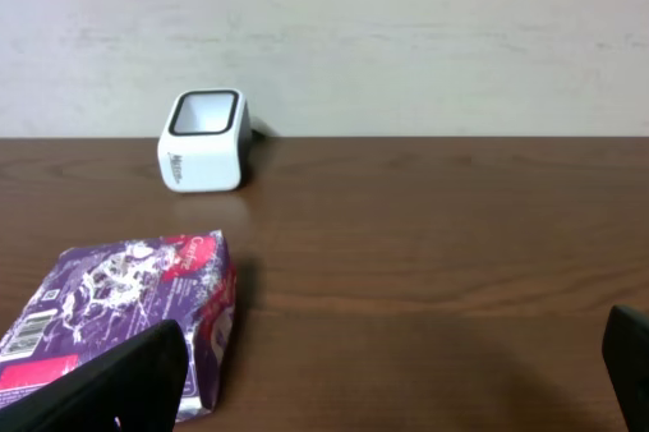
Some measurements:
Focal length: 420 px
lateral correction for the purple package - Left
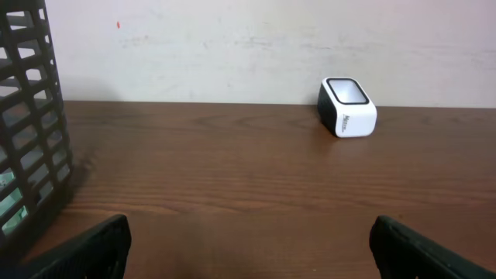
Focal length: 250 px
lateral correction for the basket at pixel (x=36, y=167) - Left
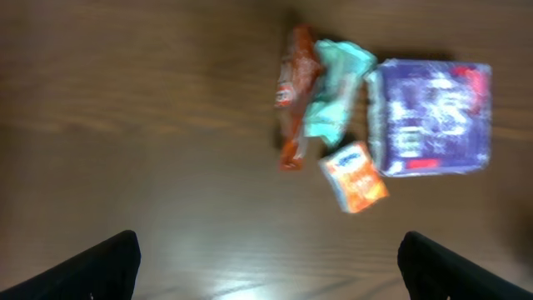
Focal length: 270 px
lateral correction for the purple package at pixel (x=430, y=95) - Right
